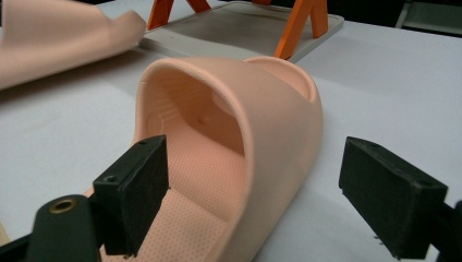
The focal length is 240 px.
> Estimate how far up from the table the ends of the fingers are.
The fingertips are 5.7cm off the table.
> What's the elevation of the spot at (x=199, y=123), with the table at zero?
Relative to the table, the height of the spot at (x=199, y=123) is 1.9cm.
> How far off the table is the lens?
The lens's height over the table is 13.6cm.
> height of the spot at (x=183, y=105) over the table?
Relative to the table, the height of the spot at (x=183, y=105) is 3.8cm.
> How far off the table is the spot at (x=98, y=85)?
Relative to the table, the height of the spot at (x=98, y=85) is 0.0cm.
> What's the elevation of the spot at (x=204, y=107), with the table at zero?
Measured up from the table, the spot at (x=204, y=107) is at 2.6cm.
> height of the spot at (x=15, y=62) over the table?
Measured up from the table, the spot at (x=15, y=62) is at 3.8cm.
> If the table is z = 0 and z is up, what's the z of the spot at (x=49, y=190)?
Measured up from the table, the spot at (x=49, y=190) is at 0.0cm.
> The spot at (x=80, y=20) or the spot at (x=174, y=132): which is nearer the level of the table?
Of the spot at (x=80, y=20) and the spot at (x=174, y=132), the spot at (x=174, y=132) is lower.
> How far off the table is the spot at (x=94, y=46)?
Measured up from the table, the spot at (x=94, y=46) is at 3.6cm.
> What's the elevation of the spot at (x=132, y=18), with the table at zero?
The spot at (x=132, y=18) is 4.9cm above the table.
